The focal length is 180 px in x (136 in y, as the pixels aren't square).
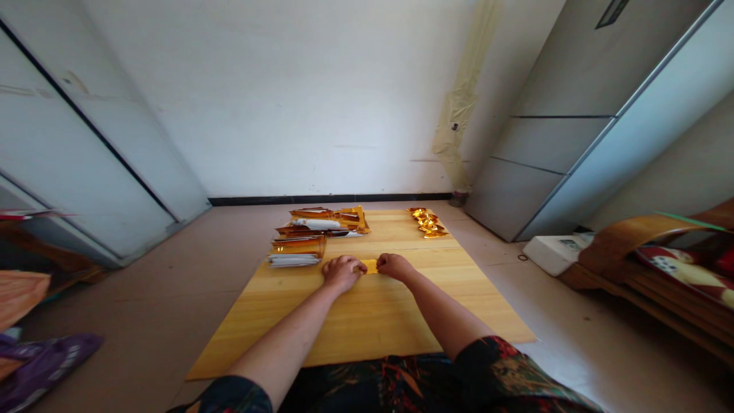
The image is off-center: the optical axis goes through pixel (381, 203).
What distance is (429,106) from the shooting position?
1413 millimetres

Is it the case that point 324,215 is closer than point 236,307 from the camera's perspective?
No

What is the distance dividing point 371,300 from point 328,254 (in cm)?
20.4

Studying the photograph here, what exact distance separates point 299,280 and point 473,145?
179.2 cm

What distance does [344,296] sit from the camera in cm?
42.2

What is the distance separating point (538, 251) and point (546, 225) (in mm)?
407

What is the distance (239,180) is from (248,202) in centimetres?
29.4

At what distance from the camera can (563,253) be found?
104.0 centimetres

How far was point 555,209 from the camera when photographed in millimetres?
1236

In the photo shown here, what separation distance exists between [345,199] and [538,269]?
1693 mm

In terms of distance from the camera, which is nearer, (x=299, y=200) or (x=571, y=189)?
(x=571, y=189)

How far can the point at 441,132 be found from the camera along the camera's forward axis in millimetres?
1527

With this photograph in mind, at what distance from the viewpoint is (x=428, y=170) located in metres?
1.751

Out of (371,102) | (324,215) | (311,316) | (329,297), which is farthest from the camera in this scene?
(371,102)

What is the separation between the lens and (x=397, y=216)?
0.763m

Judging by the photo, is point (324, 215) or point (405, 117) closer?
point (324, 215)

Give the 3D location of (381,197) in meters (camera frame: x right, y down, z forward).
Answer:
(0.003, -0.090, 2.001)

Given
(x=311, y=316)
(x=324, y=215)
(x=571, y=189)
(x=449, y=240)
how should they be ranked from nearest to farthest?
(x=311, y=316) → (x=449, y=240) → (x=324, y=215) → (x=571, y=189)

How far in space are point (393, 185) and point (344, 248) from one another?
1.326 metres

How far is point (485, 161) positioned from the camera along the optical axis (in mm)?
1648

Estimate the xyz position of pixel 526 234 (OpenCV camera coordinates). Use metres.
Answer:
(1.137, 0.317, 1.411)

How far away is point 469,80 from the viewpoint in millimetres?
1303

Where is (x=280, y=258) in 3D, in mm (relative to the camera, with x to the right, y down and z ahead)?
(-249, 179, 446)
